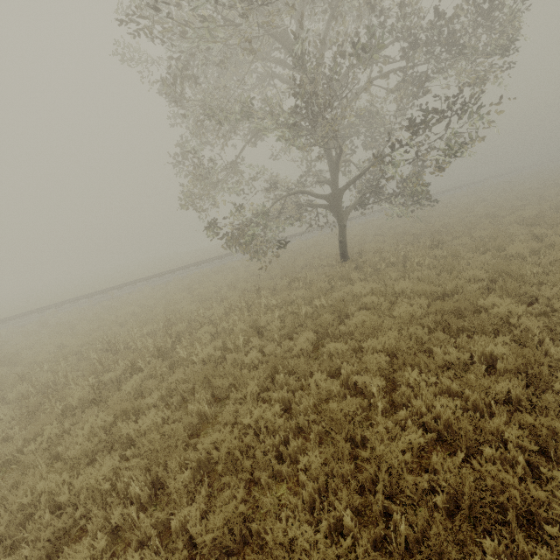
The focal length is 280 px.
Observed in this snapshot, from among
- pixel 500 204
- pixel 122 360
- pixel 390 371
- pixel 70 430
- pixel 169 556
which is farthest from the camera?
pixel 500 204

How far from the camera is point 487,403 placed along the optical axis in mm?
4328

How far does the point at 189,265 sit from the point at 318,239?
12.3m

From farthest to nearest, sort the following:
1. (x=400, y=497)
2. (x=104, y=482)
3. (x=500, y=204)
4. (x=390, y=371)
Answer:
(x=500, y=204)
(x=390, y=371)
(x=104, y=482)
(x=400, y=497)

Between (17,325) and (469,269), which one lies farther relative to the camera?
(17,325)

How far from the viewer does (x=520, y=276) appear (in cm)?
802

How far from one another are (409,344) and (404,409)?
1774 mm

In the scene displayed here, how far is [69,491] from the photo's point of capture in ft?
14.6

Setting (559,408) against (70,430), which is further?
(70,430)

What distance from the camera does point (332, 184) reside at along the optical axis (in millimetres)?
13375

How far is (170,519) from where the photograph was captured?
12.7 ft

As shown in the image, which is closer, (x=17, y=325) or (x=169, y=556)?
(x=169, y=556)

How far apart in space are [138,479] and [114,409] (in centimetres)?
233

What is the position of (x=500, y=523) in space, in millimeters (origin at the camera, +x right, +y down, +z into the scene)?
(2356, 2599, 2986)

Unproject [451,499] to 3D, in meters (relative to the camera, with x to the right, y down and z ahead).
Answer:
(1.95, 2.50, 3.19)

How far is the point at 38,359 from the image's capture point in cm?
1053

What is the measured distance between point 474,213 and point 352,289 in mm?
13191

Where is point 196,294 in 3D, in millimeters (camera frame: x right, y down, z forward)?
(-4533, 783, 15188)

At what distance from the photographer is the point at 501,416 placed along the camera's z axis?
147 inches

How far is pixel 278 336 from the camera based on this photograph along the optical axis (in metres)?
7.83

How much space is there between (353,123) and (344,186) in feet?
13.4

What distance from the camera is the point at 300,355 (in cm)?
678
